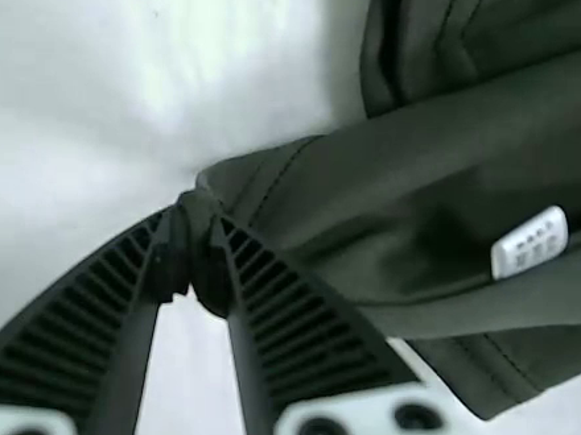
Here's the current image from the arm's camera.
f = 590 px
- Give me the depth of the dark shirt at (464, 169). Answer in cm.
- 13.8cm
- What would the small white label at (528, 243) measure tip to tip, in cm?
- 2.1cm
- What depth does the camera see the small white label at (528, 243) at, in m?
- 0.143m
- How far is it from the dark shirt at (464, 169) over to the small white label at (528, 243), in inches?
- 1.0in
